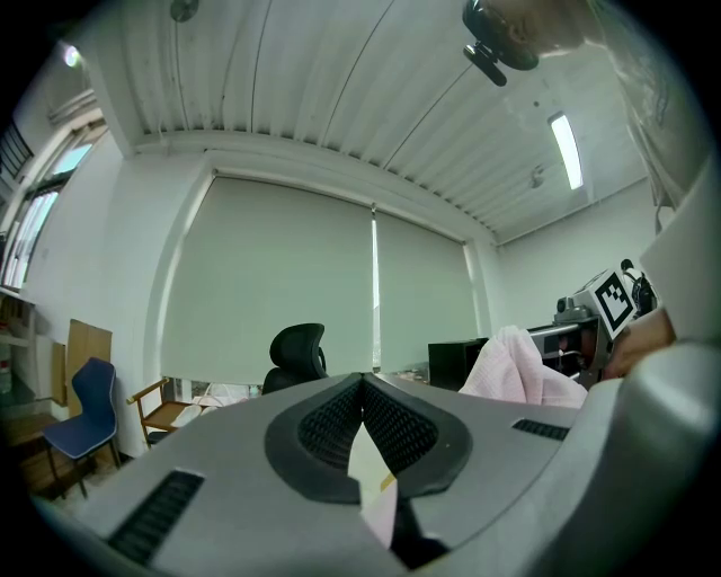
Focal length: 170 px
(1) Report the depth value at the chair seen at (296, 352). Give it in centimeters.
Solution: about 46 centimeters
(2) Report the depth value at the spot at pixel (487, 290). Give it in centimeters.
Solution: about 233 centimeters
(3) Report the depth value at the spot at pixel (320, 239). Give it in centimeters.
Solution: about 156 centimeters
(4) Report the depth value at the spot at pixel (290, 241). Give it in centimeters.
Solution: about 142 centimeters
